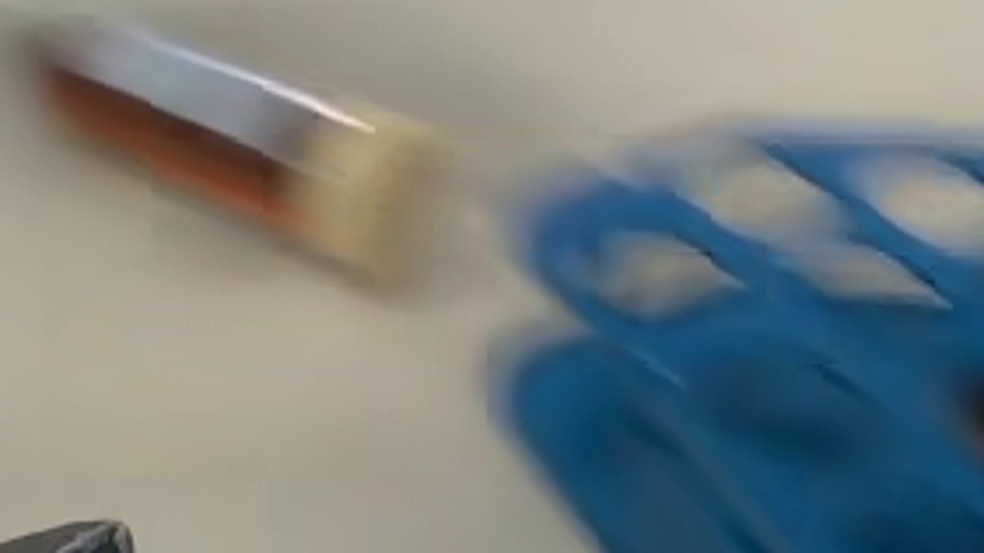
Is a finger opening of 5 centimeters wide enough for the cream-capped dark brown tube? Format: JSON
=> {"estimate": true}
Identify the direction, left or right, in which the cream-capped dark brown tube must move to be horizontally centred in the picture. Format: JSON
=> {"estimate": "right"}
